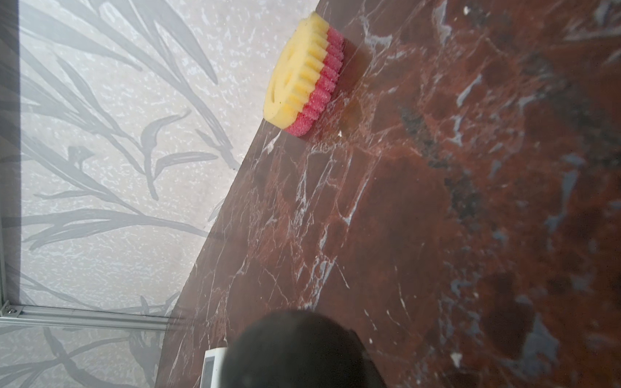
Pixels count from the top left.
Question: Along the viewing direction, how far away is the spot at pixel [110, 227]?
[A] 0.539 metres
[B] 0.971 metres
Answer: A

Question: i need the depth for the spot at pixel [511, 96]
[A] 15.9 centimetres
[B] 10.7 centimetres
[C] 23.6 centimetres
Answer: B

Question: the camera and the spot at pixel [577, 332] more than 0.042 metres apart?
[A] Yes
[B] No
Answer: A

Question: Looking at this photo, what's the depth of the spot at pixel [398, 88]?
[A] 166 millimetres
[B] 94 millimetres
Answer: A

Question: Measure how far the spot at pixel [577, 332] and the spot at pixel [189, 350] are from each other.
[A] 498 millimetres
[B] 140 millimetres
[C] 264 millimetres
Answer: A

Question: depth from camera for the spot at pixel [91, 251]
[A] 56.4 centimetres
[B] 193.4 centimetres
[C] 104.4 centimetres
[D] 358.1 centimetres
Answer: A

